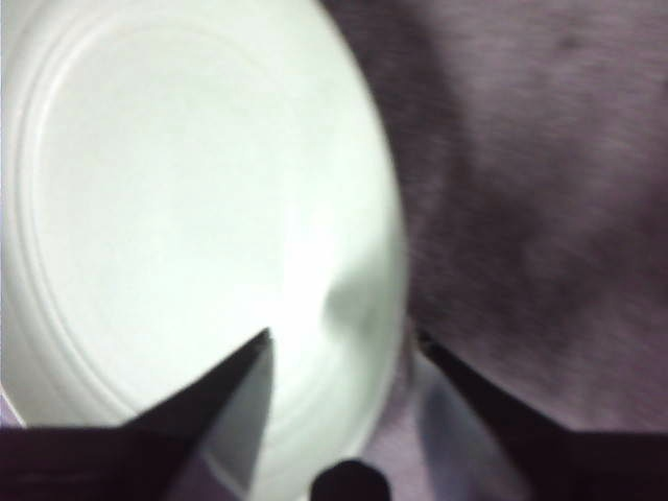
If I'm the end effector, what's the offset to the plate @ (200, 195) from my fingertips (cm)? Leave out the unit. Count right and down and forward as positive. Answer: (-4.8, -3.2, 4.1)
